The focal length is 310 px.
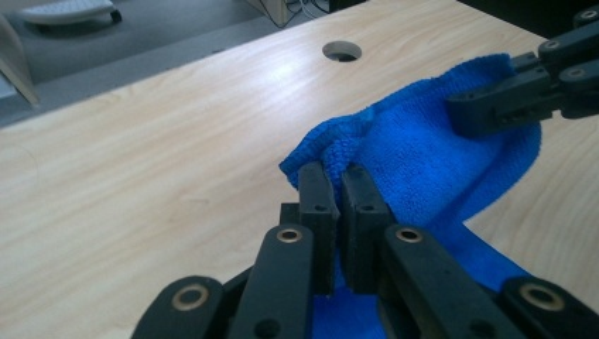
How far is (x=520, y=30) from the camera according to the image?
426mm

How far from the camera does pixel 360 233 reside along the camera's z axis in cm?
7.6

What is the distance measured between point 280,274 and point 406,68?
0.359 metres

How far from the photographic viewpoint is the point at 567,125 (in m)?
0.306

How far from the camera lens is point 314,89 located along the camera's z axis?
13.11 inches

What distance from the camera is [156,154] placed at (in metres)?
0.271

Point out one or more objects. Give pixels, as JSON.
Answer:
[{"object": "cloth", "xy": [424, 151]}]

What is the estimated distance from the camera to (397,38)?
0.404 metres

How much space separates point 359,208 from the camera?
0.077 metres

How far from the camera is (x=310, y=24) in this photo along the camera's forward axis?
16.63 inches

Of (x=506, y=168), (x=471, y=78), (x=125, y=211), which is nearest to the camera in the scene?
(x=471, y=78)

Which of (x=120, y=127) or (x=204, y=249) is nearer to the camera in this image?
(x=204, y=249)

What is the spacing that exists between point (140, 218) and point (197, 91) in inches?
6.10

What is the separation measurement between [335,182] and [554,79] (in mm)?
125

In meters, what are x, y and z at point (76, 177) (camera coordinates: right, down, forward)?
(-0.187, 0.006, 0.254)

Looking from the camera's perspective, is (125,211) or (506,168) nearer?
(506,168)

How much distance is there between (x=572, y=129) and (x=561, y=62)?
22.0cm

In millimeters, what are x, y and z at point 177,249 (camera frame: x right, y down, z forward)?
(-87, 57, 217)
